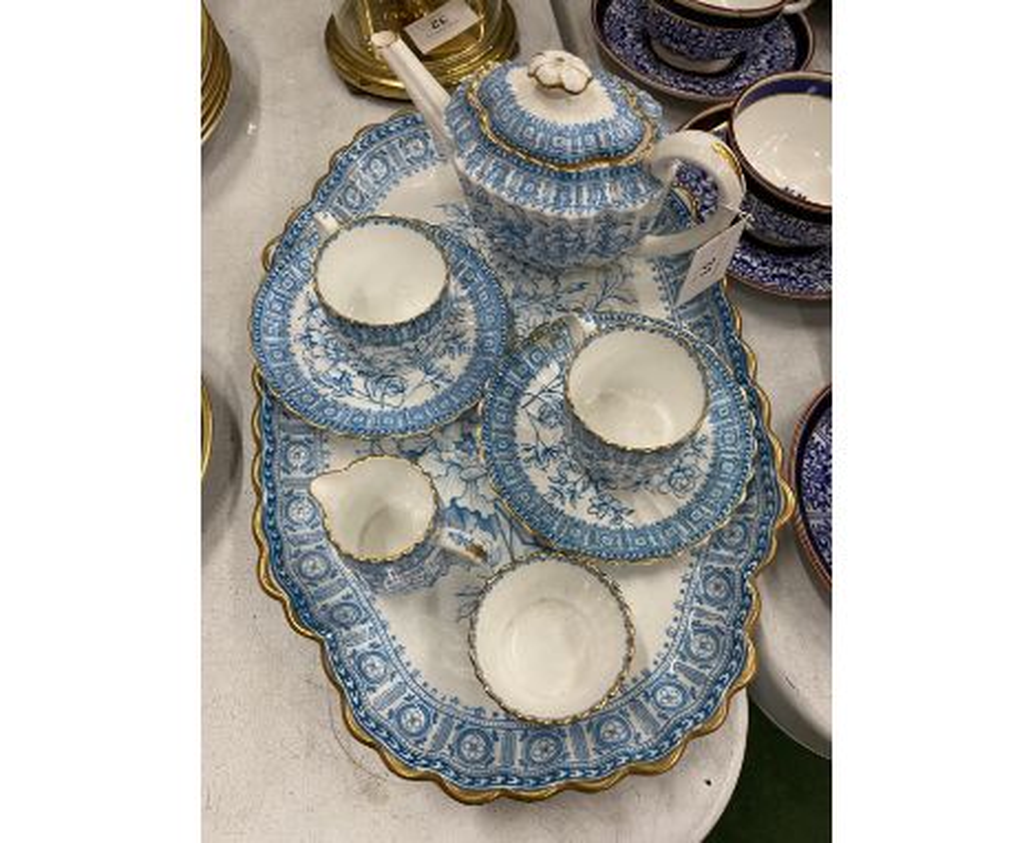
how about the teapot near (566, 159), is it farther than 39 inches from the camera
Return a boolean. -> False
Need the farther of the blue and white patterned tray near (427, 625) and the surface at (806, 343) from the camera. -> It's the surface at (806, 343).
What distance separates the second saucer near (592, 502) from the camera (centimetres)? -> The camera is 58.8 centimetres from the second saucer near (592, 502).
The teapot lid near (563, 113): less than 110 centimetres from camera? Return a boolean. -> True
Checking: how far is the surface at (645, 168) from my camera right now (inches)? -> About 22.2 inches from the camera.
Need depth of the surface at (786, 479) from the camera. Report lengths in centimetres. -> Close to 60.2 centimetres.
